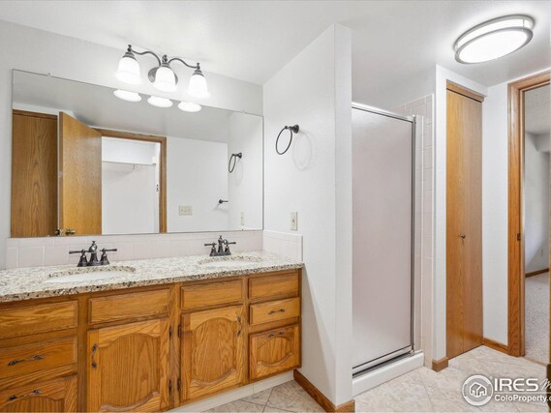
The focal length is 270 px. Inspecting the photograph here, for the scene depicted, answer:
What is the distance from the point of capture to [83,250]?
171 cm

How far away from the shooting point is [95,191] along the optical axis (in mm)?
1813

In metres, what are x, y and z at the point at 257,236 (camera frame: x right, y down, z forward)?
(-0.16, 0.26, 2.31)

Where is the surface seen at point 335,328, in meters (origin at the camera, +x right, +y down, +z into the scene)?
(0.36, 0.73, 1.60)

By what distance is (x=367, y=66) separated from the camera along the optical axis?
2.14 m

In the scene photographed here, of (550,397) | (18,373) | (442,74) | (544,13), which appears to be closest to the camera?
(550,397)

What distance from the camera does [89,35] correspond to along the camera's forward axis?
168 centimetres

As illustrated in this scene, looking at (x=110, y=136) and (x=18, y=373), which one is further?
(x=110, y=136)

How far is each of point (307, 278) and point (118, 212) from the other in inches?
55.1

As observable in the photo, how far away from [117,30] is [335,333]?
7.51 ft

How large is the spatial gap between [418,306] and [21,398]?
2.47 m

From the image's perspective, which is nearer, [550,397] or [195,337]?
[550,397]

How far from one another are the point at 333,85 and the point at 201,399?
2035 millimetres

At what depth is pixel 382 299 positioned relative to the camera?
6.49 feet

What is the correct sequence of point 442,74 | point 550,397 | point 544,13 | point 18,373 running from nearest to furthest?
point 550,397, point 18,373, point 544,13, point 442,74

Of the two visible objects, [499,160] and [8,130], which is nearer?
[8,130]

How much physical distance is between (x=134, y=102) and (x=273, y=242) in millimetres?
1478

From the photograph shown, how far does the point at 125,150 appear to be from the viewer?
1.90 meters

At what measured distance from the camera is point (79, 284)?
1.27m

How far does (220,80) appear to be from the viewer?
2196mm

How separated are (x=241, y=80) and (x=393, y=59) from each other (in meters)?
1.21

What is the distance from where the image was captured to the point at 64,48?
169 cm

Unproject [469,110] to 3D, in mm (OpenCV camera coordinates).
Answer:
(1685, -835, 2354)
